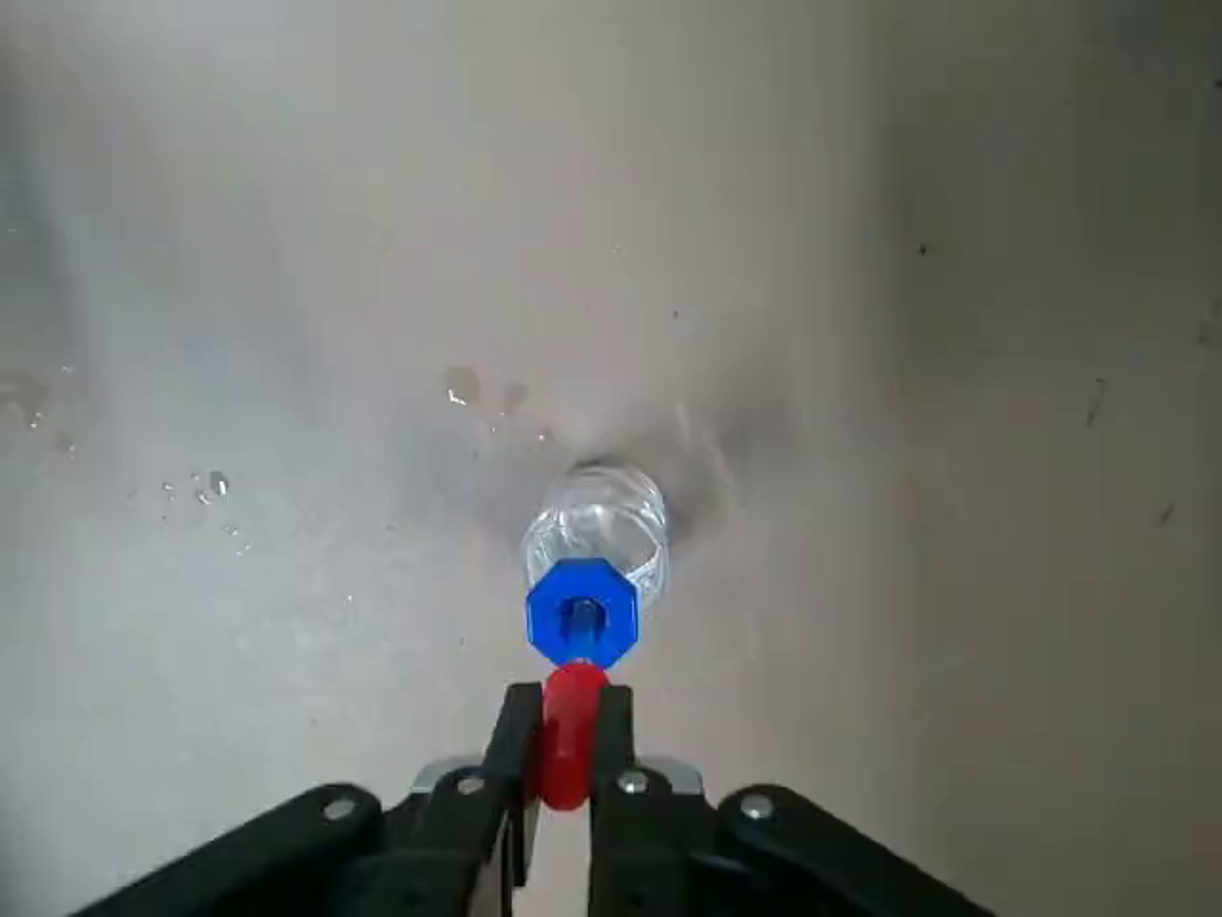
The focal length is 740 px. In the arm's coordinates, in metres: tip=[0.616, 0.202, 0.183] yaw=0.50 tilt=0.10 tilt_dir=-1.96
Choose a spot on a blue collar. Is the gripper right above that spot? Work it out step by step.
Blue collar: pixel (581, 614)
Where the gripper would land: (579, 696)
Error right in the picture ~ -0.007 m
Error up in the picture ~ -0.005 m, after correcting for the viewing angle (in raw pixels, the point is above the landing spot)
Picture right, in the arm's axes = (cos(yaw), sin(yaw)) = (cos(0.50), sin(0.50)) = (0.878, 0.479)
Picture up, in the arm's axes = (-sin(yaw), cos(yaw)) = (-0.479, 0.878)
Move = error right * picture right + error up * picture up = -0.007 * (0.878, 0.479) + (-0.005) * (-0.479, 0.878) = (-0.004, -0.008) m
Target = tip + move = (0.616, 0.202) + (-0.004, -0.008) = (0.612, 0.194) m
Length of the move = sqrt((-0.004)**2 + (-0.008)**2) = 0.009 m
Lined up (within 0.02 m)? 0.009 < 0.02, so yes
